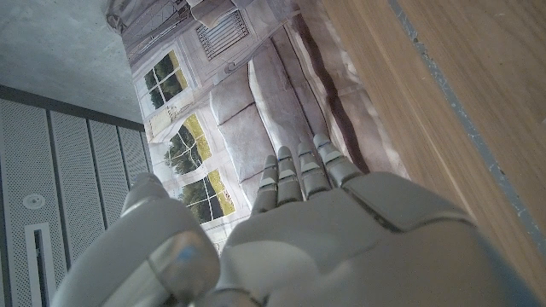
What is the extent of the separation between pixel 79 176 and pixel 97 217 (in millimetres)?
251

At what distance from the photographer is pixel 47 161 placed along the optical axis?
102.5cm

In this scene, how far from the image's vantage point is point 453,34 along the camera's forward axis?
0.737 feet

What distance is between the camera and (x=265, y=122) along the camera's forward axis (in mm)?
569

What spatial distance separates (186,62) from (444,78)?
2.645 feet

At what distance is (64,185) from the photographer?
3.460 feet

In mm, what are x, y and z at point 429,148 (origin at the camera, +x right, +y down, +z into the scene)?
(301, -16, 358)

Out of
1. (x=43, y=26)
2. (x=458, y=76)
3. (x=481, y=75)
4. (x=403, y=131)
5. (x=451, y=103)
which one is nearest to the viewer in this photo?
(x=481, y=75)

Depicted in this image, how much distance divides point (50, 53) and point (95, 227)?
85.5cm

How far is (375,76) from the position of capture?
17.84 inches

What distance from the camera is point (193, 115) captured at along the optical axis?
65.4 centimetres

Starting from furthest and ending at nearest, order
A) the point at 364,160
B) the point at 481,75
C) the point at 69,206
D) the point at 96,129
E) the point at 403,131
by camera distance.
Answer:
the point at 96,129
the point at 69,206
the point at 364,160
the point at 403,131
the point at 481,75

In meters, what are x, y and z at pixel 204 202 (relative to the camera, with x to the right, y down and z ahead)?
(-0.237, 0.151, 0.703)

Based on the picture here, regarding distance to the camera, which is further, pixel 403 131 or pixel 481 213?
pixel 403 131

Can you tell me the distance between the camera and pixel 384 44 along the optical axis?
14.47 inches

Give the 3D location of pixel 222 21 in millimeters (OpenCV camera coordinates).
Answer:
(-180, -485, 739)

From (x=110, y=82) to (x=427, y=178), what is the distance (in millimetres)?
1617

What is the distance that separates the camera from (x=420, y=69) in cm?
29.9

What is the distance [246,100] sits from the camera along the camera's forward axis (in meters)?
0.588

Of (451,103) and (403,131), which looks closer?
(451,103)

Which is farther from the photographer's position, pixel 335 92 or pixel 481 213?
pixel 335 92

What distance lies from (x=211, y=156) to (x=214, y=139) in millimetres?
54

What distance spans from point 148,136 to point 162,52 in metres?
0.334
